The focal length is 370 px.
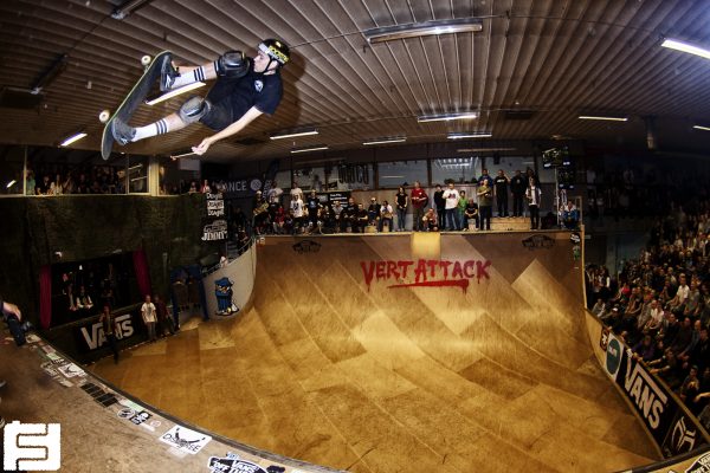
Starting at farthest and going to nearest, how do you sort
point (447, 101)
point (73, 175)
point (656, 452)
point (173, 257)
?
point (173, 257) → point (73, 175) → point (447, 101) → point (656, 452)

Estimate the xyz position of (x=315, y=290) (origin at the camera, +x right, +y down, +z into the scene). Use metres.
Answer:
(-1.11, 1.50, 10.45)

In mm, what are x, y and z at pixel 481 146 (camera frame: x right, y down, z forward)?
(5068, -3640, 15031)

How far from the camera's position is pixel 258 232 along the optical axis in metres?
13.0

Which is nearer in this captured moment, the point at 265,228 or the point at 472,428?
the point at 472,428

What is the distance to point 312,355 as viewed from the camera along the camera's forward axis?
28.1ft

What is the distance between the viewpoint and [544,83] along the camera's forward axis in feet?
26.1

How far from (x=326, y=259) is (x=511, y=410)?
6.17 metres

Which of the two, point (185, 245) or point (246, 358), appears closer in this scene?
point (246, 358)

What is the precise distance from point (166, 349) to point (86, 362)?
2093mm

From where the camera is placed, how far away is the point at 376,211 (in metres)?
13.3

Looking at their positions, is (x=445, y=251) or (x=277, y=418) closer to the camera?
(x=277, y=418)

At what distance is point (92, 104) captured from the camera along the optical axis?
7.40m

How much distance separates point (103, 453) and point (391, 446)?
4076 mm

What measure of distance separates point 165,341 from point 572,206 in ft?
41.0

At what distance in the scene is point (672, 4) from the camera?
5008 millimetres

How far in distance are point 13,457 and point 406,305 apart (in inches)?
313

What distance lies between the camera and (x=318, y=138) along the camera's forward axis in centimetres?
1287

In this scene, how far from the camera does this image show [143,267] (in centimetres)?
1272

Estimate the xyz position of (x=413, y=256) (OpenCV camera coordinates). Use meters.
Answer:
(1.57, 0.52, 10.02)

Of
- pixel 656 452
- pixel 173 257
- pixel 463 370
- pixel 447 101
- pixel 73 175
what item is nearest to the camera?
pixel 656 452

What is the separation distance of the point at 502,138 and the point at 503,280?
7500mm

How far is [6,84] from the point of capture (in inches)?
244
